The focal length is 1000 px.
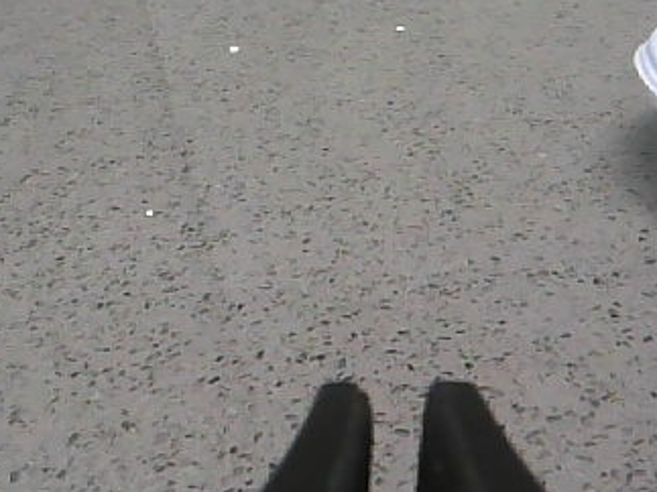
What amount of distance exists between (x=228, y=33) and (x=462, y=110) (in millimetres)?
144

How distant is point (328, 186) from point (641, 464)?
14.6cm

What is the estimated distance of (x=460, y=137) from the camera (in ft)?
1.107

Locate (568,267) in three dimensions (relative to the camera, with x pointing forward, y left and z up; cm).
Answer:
(26.7, -6.4, -0.6)

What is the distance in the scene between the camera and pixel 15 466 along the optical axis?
0.233m

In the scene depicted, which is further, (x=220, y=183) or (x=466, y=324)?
(x=220, y=183)

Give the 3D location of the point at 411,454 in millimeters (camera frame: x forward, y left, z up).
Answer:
(218, -18, -44)

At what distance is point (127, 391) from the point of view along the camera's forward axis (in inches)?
9.80

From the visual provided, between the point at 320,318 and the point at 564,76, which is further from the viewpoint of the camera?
the point at 564,76

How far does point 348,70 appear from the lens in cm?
40.0

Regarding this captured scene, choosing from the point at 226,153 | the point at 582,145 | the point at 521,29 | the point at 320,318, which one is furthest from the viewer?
the point at 521,29

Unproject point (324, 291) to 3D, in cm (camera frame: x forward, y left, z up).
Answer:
(27.2, 0.1, -1.2)

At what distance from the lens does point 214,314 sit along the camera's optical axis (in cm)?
27.1

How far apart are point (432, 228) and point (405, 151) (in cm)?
5.0

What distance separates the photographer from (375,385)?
238 millimetres

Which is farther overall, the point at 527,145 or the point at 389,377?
the point at 527,145

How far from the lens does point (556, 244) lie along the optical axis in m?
0.277

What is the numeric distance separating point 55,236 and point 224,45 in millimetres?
154

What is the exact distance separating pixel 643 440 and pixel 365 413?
0.416 ft

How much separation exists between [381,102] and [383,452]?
0.180 metres

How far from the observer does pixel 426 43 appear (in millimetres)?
413

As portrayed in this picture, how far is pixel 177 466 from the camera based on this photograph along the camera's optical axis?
0.226 meters

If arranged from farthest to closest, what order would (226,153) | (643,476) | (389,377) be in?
(226,153), (389,377), (643,476)
